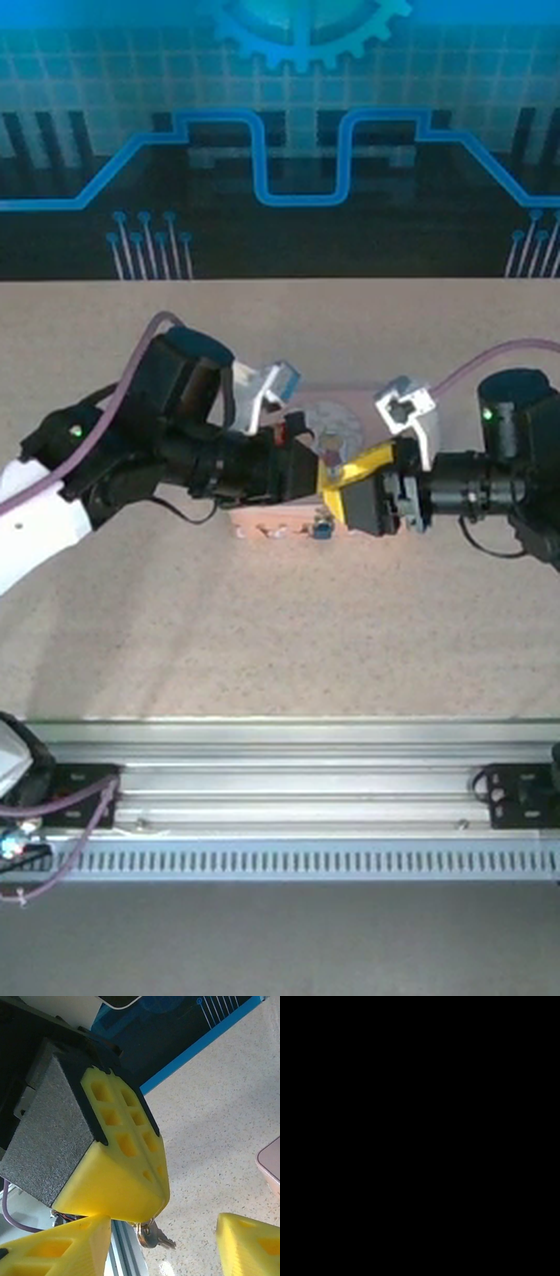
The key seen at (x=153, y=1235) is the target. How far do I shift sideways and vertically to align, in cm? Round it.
0 to the left and 1 down
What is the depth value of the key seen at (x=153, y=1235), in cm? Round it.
10
